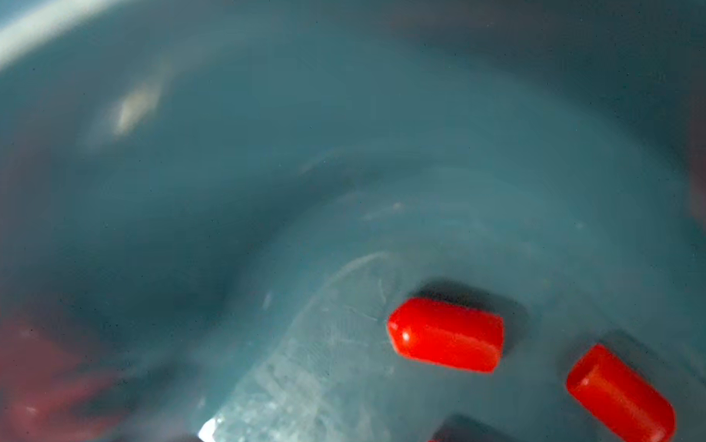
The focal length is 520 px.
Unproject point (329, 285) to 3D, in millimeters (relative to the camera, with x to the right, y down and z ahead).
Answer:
(-4, 11, 93)

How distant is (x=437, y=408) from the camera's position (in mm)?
87

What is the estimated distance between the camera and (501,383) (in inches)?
3.36

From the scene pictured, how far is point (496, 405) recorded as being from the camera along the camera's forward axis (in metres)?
0.085

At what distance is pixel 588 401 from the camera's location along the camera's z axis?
79 millimetres

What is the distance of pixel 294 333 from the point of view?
93 mm

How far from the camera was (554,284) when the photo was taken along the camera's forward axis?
0.085 meters

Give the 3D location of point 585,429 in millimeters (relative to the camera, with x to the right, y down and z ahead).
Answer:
(41, 34, 82)

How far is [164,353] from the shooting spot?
9.7cm

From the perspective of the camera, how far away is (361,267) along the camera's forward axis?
92mm

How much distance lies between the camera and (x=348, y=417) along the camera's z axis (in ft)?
0.297

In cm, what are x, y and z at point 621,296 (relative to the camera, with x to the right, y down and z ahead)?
(4.6, 1.2, 8.3)
